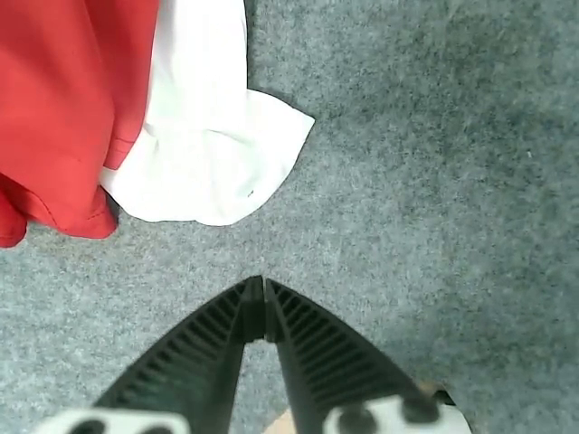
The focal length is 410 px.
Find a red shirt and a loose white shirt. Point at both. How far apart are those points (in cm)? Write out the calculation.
Red shirt: at (63, 108), depth: about 15.4 cm
Loose white shirt: at (213, 154), depth: about 20.2 cm
Gap across the image: about 4.8 cm
Depth gap = 20.2 - 15.4 = 4.8 cm
Straight-line distance = sqrt(gap across the image^2 + depth gap^2) = sqrt(4.8^2 + 4.8^2) = 6.8 cm
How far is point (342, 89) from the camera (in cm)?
21.0
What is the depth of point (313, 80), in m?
0.21
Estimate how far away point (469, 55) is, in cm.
20.3
